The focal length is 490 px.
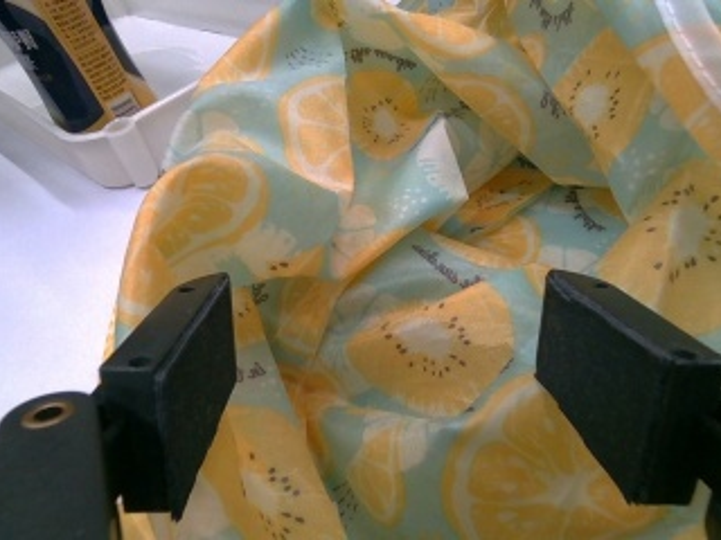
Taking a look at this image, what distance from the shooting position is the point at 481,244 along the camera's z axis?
0.197 m

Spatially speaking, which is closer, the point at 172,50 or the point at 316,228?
the point at 316,228

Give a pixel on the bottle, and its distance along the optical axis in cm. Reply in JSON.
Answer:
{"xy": [66, 57], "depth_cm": 23.9}

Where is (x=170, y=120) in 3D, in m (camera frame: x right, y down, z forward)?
(-0.108, -0.085, 0.274)

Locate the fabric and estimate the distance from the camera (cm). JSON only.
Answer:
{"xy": [381, 381], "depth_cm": 14.8}

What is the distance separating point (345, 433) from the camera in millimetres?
130

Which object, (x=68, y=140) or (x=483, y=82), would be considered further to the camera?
(x=68, y=140)

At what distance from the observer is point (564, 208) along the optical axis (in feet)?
0.677

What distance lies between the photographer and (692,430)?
0.219 feet

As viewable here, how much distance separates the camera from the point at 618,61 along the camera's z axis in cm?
14.1

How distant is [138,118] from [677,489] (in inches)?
10.77

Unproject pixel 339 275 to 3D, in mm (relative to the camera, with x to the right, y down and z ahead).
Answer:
(-7, 2, 151)

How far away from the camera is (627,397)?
2.84 inches

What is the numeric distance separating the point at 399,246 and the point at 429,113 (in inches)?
2.38

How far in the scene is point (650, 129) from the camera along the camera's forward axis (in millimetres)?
130

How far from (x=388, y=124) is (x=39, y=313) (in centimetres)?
18.0

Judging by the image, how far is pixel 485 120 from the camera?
18.8cm

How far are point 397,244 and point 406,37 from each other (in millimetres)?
74
